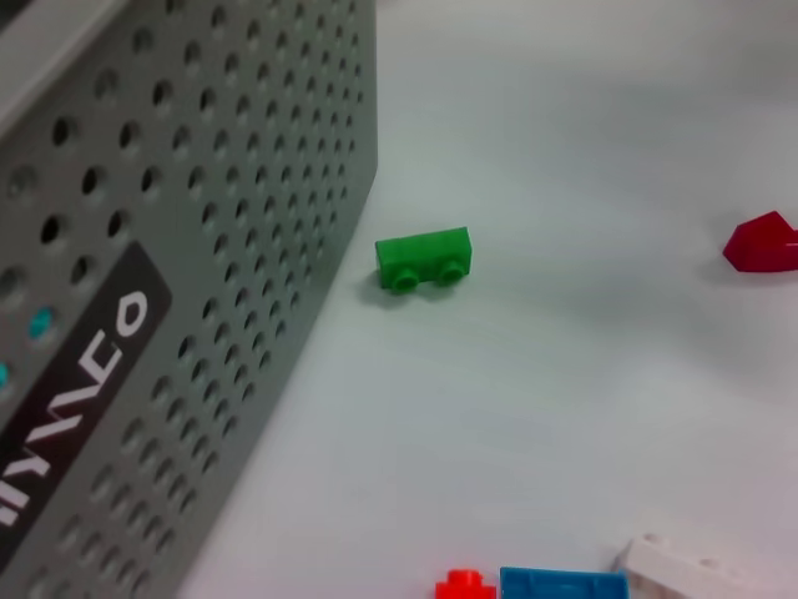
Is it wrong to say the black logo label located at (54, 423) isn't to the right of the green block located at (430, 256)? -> No.
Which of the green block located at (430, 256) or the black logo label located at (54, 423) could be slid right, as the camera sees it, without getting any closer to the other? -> The green block.
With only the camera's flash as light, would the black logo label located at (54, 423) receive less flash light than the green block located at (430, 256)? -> No.
